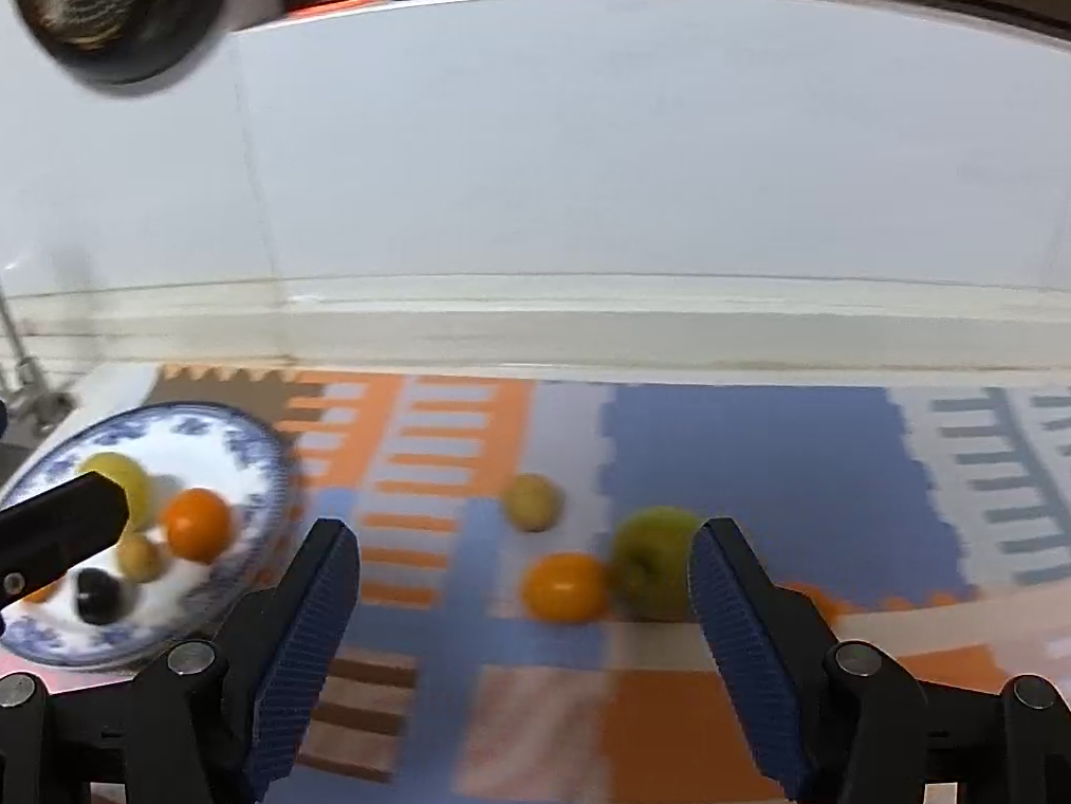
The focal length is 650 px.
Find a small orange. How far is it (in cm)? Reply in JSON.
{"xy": [564, 587], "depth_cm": 25.6}
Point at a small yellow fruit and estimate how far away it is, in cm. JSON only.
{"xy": [134, 477], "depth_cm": 30.9}
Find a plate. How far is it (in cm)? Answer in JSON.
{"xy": [217, 449], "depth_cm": 37.2}
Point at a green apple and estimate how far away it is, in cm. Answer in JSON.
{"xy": [651, 544], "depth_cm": 25.1}
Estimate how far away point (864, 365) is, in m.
0.41
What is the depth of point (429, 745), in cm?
21.8
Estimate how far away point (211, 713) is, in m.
0.07
